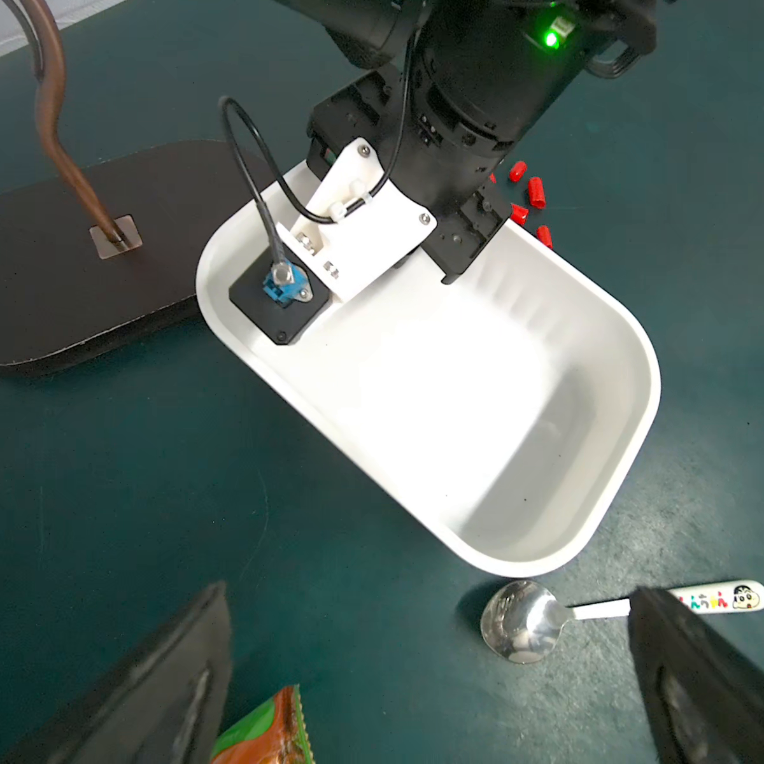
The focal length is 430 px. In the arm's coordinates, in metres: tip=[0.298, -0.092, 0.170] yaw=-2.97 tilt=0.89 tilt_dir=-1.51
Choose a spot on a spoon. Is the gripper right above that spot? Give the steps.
Spoon: pixel (525, 616)
Going straight down, the gripper lands at: (398, 590)
Gap right in the image ~ 0.065 m
Gap up in the image ~ -0.012 m
Image right, in the arm's axes = (cos(yaw), sin(yaw)) = (cos(-2.97), sin(-2.97)) = (-0.985, -0.171)
Image up, in the arm's axes = (-sin(yaw), cos(yaw)) = (0.171, -0.985)
Move = gap right * image right + gap up * image up = 0.065 * (-0.985, -0.171) + (-0.012) * (0.171, -0.985) = (-0.066, 0.001) m
Goal = tip + move = (0.298, -0.092) + (-0.066, 0.001) = (0.232, -0.091) m
Length of the move = sqrt((-0.066)**2 + 0.001**2) = 0.066 m
Lined up (within 0.02 m)? 0.066 >= 0.02, so no
